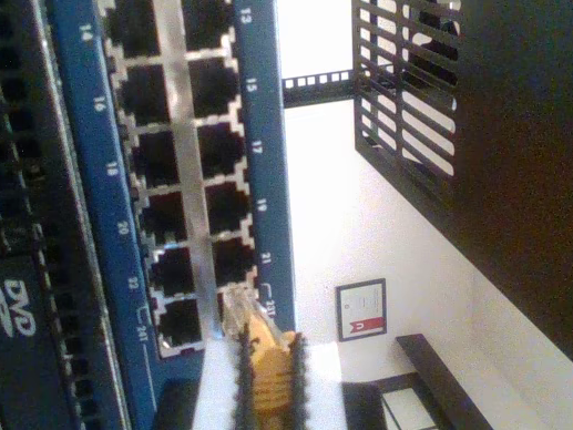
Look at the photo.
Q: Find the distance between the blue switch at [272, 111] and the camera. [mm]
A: 142 mm
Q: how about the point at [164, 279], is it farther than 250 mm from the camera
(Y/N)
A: N
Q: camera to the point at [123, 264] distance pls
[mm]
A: 147 mm
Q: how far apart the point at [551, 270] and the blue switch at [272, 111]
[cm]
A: 22.7 cm
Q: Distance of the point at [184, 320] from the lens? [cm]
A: 15.8 cm
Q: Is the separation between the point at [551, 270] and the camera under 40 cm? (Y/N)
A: Y
